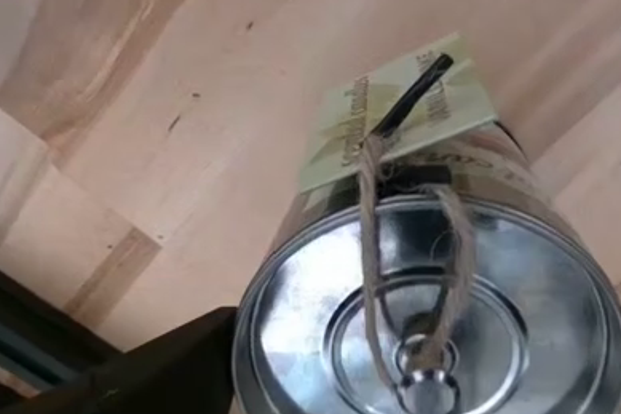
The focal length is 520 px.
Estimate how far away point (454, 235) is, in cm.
8.8
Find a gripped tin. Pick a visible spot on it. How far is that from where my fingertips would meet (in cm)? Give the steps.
Where the fingertips would meet: at (429, 335), depth ≈ 11.0 cm
Gripped tin: at (533, 358), depth ≈ 9.8 cm
Forward = object depth - fingertip depth = 9.8 - 11.0 = -1.2 cm
Right of the fingertips ≈ 1.9 cm
Down from the fingertips ≈ 0.3 cm
Total distance = √(forward² + right² + down²) = √((-1.2)² + 1.9² + 0.3²) = 2.3 cm
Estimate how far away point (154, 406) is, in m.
0.07
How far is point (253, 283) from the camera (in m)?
0.09
